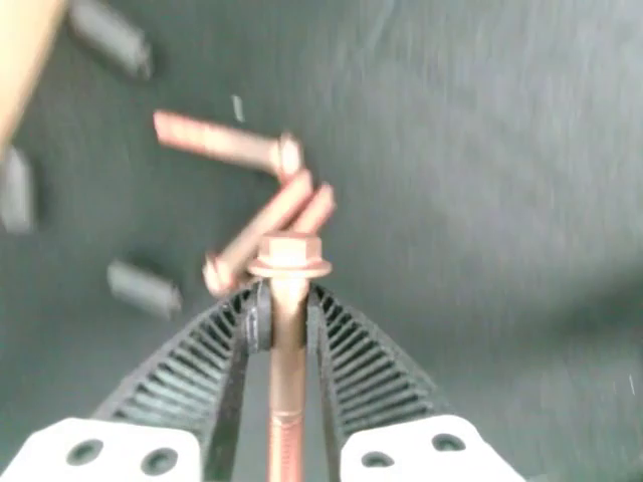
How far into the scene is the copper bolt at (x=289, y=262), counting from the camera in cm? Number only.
12.7

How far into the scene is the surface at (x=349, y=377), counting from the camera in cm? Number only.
9.4

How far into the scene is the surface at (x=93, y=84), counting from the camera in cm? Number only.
21.7

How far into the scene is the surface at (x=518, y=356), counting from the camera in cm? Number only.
24.2

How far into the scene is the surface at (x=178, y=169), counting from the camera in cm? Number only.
22.7

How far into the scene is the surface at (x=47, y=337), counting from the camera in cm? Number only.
26.2

